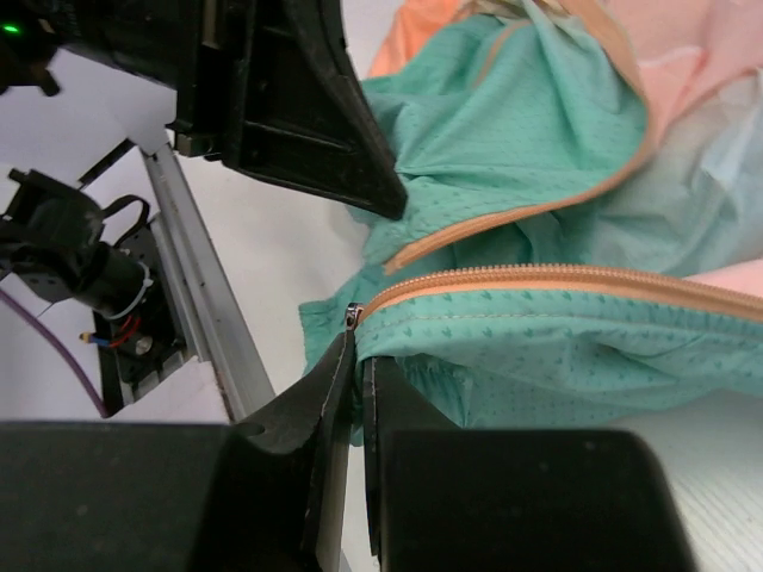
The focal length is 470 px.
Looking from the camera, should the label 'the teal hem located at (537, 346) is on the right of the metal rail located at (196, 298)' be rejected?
No
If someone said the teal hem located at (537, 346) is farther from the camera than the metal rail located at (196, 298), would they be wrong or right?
Wrong
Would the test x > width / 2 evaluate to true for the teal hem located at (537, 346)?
Yes
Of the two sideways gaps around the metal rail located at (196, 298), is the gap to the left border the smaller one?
Yes
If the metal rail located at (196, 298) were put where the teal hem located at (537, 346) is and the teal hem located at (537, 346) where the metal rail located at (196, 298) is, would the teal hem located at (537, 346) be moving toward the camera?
No
